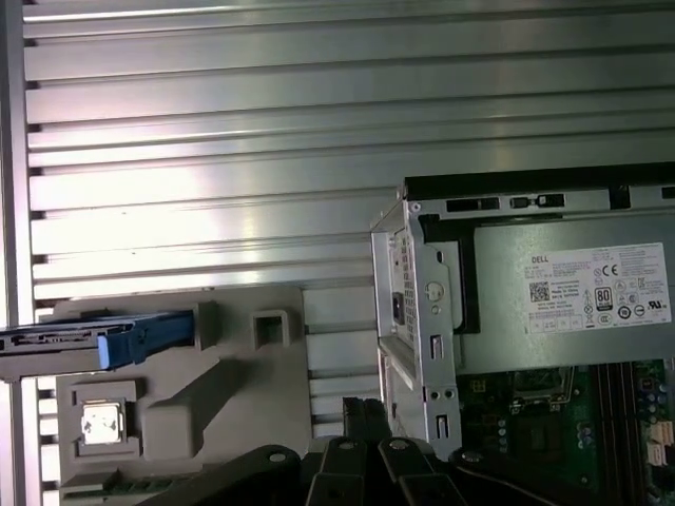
Query: Give me the range from the camera to pixel (x=656, y=37). Round it.
Result: 39 cm
Query: Distance of the grey fixture at (x=211, y=390) from the lens? Round it.
Result: 28 cm
Query: Pixel (x=456, y=182) — depth? Round it.
Result: 21 cm
Query: Please tell me the depth of pixel (x=167, y=45) as seen from the camera. Round it.
Result: 38 cm
Query: Find the depth of pixel (x=561, y=440). Round it.
Result: 35 cm
